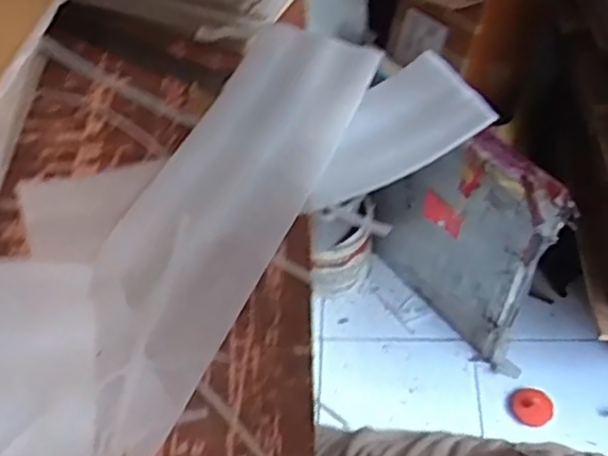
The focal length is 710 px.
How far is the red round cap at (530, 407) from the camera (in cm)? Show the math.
Endpoints: (508, 407), (554, 407)
True size ≈ 8.5 cm
Size in pixels = 554 - 508 = 46 px
Depth = focal length × true size / size in pixels = 710 × 8.5 / 46 = 131.2 cm
